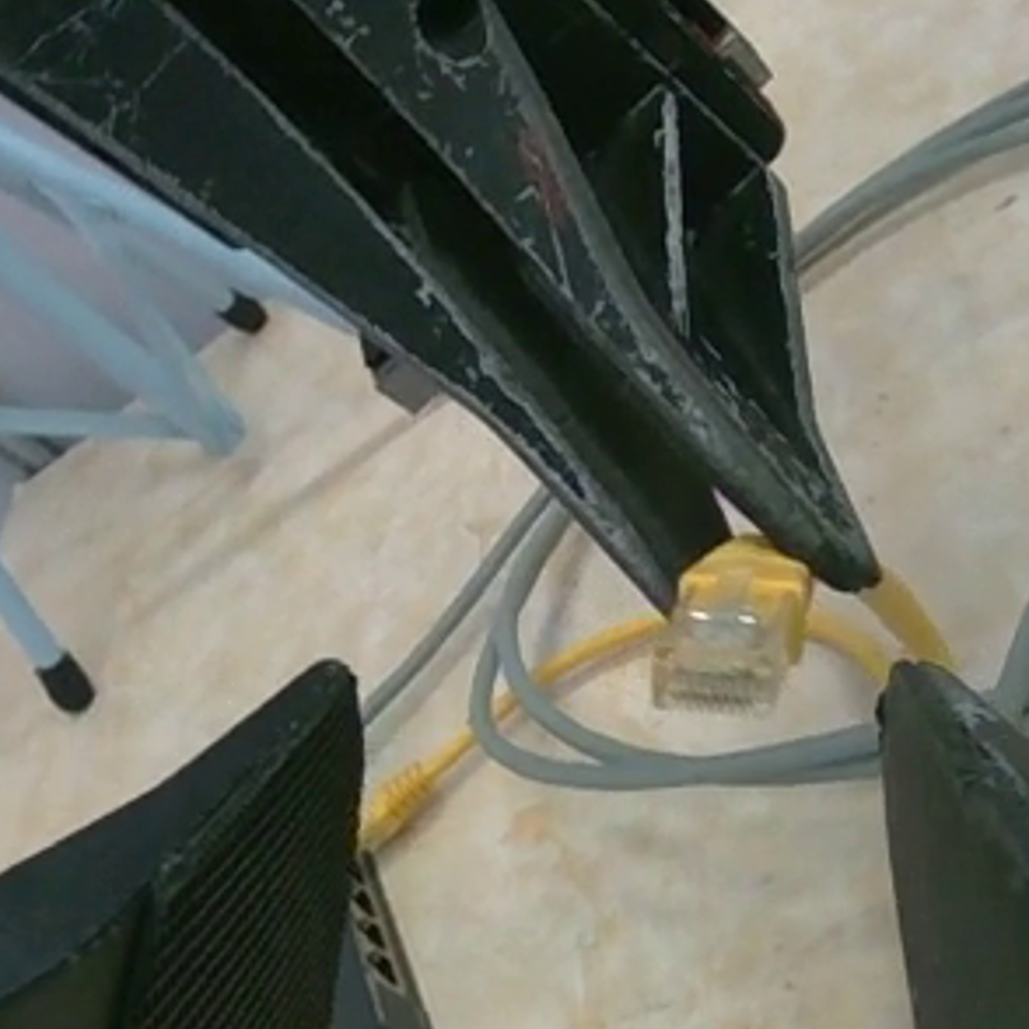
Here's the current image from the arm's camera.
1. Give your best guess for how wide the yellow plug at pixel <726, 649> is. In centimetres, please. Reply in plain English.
Around 1.4cm across.
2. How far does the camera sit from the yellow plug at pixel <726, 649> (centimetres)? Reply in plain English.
15.5cm, roughly.
